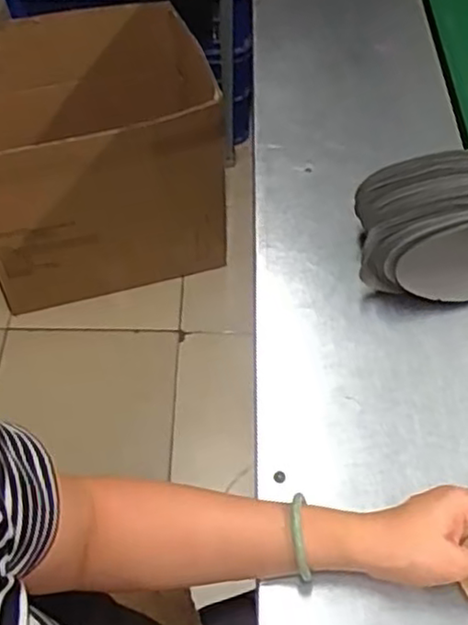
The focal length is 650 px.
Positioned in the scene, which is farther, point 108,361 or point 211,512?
point 108,361

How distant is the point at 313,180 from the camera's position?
2.465 ft

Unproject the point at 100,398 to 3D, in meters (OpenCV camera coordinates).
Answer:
(-0.292, 0.188, 1.441)

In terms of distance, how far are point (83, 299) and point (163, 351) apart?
0.236 m

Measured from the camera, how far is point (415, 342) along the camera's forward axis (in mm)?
623

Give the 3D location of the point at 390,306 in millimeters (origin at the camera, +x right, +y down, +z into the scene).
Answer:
(153, -6, 645)

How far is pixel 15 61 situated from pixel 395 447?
4.172ft

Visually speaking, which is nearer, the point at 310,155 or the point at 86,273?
the point at 310,155

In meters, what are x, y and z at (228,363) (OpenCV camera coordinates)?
(-0.012, 0.113, 1.469)

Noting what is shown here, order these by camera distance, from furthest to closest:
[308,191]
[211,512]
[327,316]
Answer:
[308,191] → [327,316] → [211,512]

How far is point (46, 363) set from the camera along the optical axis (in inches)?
57.58

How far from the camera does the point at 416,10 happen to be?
0.889 m

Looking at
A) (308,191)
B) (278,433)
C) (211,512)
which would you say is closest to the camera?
(211,512)

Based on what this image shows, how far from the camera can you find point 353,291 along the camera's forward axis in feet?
2.135

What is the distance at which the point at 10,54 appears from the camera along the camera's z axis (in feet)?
4.666

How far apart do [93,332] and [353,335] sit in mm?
986

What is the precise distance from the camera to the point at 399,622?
1.617 feet

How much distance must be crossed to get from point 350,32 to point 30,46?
830 millimetres

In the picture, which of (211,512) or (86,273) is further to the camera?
(86,273)

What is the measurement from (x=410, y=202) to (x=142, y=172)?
2.527ft

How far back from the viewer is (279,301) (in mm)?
644

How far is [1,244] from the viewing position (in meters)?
1.329

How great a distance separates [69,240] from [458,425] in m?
0.995
